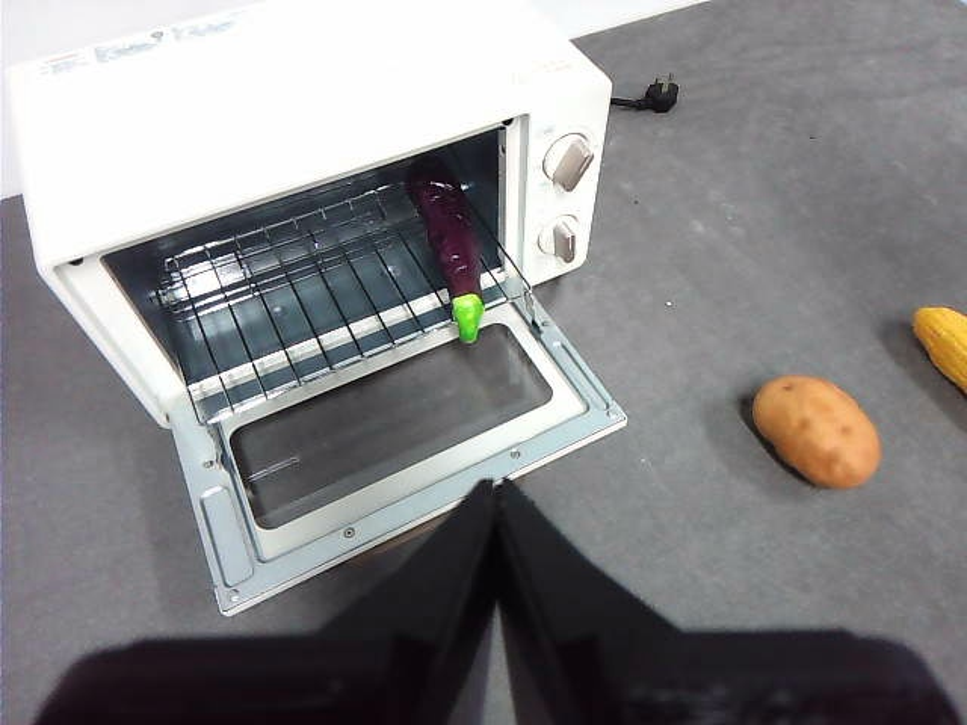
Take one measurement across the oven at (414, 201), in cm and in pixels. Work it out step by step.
Actual span ≈ 36.3 cm
Edges: (101, 353), (610, 107)
Span in the image = √((610 - 101)² + (353 - 107)²) = 565 px
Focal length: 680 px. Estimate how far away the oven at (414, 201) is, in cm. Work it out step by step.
Distance from the camera = focal length × actual span / span in the image = 680 × 36.3 / 565 = 43.7 cm
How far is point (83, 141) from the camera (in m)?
0.420
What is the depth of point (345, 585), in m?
0.468
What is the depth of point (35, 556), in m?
0.481
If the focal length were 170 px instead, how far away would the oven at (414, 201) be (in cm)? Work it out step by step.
Distance from the camera = focal length × actual span / span in the image = 170 × 36.3 / 565 = 10.9 cm
